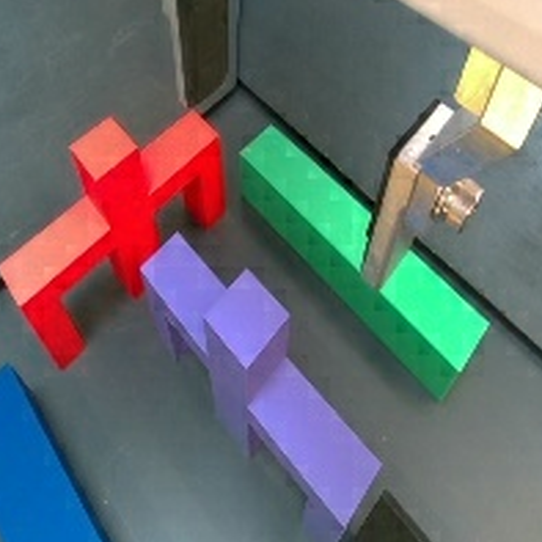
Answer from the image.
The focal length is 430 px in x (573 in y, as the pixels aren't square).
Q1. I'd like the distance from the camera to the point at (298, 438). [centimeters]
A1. 21.8 centimeters

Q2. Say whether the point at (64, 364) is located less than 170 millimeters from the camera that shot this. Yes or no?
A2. no

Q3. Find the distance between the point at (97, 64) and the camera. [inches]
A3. 13.8 inches

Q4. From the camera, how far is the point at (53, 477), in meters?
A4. 0.234 meters

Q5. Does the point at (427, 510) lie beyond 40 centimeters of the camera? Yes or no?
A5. no

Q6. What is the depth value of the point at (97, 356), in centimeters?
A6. 30.6 centimeters

